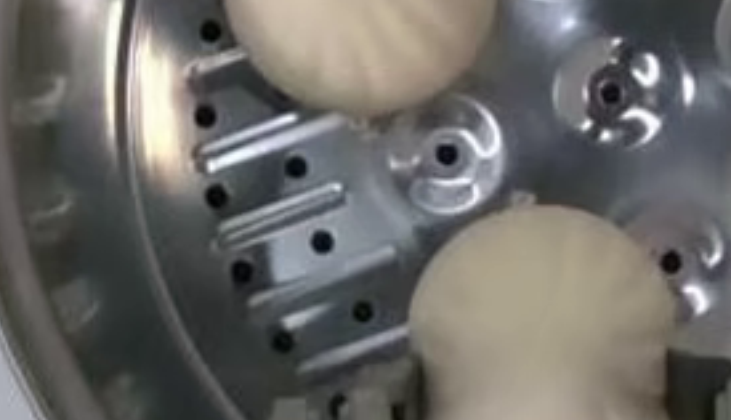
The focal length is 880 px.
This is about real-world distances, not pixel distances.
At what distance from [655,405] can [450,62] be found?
10.4cm

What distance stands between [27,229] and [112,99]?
2.57 inches

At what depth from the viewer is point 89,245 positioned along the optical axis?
0.24m

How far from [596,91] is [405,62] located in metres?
0.06

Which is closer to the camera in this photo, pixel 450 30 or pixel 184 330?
pixel 450 30

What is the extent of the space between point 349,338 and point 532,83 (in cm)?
9.0

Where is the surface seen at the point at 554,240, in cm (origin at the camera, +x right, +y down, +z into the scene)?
(5.1, 0.8, 23.3)

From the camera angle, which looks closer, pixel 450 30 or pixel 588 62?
pixel 450 30

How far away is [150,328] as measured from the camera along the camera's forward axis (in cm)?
25.4

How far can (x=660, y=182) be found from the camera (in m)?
0.24

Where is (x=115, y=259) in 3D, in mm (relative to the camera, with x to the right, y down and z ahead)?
(-64, 13, 250)

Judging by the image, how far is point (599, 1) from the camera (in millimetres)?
244

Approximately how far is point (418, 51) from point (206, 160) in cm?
8.1

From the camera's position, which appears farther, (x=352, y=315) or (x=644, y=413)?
(x=352, y=315)

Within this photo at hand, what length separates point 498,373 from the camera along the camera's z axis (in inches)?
8.96

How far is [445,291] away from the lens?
0.780ft

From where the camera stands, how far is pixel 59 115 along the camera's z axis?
0.24 m

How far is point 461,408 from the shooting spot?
23.0cm

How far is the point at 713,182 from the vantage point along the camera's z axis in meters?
0.24

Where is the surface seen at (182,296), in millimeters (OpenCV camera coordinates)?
(-50, 24, 265)

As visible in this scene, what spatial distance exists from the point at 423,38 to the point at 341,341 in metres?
0.09
